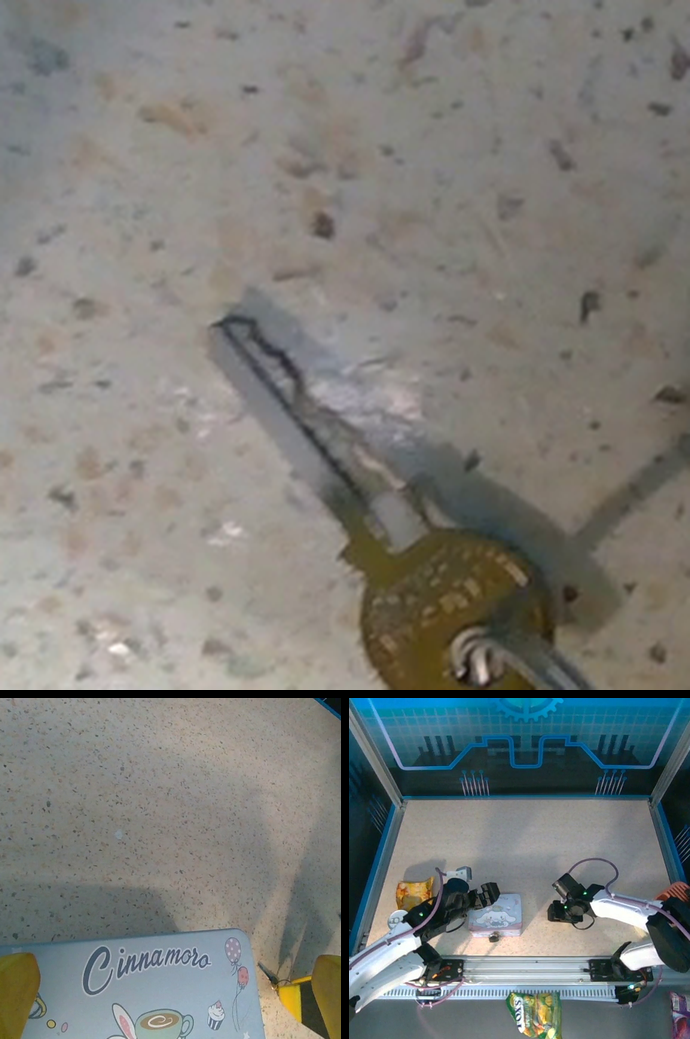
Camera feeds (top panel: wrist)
the key seen at (352, 505) distance to camera ... 10.2 centimeters
depth reading for point (16, 392) ... 11.5 centimeters
estimated depth of point (322, 196) ... 9.4 centimeters
the key seen at (352, 505) → point (617, 484) length ... 2.3 centimeters
